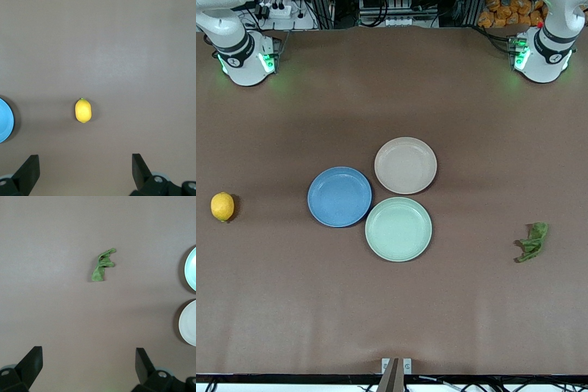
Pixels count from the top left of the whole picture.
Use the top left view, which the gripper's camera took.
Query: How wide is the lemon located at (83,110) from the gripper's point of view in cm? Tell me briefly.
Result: Looks like 6.1 cm.
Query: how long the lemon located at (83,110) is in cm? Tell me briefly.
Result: I'd put the lemon located at (83,110) at 9.0 cm.
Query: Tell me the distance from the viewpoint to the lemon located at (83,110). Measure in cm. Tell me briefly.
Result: It's roughly 56.1 cm from the lens.
